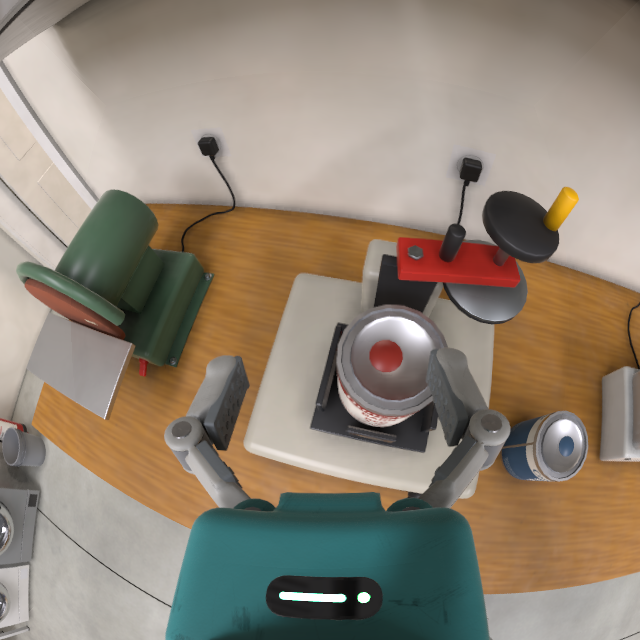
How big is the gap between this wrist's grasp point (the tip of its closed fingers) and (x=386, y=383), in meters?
0.173

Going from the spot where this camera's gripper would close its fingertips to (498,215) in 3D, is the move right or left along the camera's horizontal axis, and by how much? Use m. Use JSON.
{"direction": "right", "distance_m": 0.136}

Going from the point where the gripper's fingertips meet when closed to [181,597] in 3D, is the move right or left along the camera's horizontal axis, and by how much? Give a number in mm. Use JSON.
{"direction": "left", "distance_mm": 31}

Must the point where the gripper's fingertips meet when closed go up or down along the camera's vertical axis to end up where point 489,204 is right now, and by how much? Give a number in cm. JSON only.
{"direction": "up", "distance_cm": 11.2}

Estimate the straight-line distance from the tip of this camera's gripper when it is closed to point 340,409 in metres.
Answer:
0.286

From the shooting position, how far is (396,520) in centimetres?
5.0

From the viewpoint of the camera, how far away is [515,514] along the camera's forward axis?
0.410 metres

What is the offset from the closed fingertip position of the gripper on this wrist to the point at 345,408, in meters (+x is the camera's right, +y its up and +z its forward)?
(0.026, -0.094, 0.270)

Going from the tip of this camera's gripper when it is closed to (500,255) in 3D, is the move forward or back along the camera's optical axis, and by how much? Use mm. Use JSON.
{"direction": "forward", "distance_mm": 136}

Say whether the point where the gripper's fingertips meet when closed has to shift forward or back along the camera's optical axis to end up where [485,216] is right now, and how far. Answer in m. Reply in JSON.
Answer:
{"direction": "forward", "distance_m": 0.101}

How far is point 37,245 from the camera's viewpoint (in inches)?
57.03

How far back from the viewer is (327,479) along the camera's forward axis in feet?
1.573

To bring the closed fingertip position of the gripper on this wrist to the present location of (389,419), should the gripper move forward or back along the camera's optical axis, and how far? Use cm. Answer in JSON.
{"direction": "forward", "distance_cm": 17.4}

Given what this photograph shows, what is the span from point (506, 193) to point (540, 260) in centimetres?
6.7

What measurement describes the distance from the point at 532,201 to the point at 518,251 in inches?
2.61

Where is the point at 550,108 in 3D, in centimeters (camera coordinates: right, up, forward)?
(35.2, 32.3, 31.5)

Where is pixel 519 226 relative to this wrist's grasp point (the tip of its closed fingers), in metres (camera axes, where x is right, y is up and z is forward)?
(0.153, 0.092, 0.091)

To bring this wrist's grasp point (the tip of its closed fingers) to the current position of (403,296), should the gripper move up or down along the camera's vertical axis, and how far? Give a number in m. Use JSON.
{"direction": "up", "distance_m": 0.044}

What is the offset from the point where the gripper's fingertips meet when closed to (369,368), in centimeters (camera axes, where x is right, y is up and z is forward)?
(3.9, -2.6, 16.7)

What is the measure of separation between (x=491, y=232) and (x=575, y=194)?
3.13 inches
